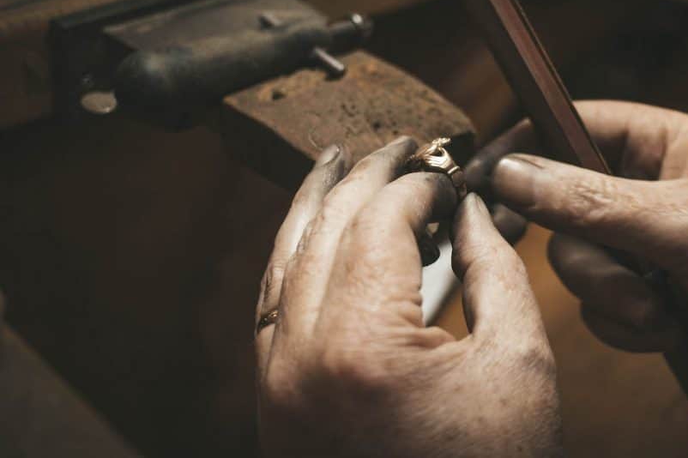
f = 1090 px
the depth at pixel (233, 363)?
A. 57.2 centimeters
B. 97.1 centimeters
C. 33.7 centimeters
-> A
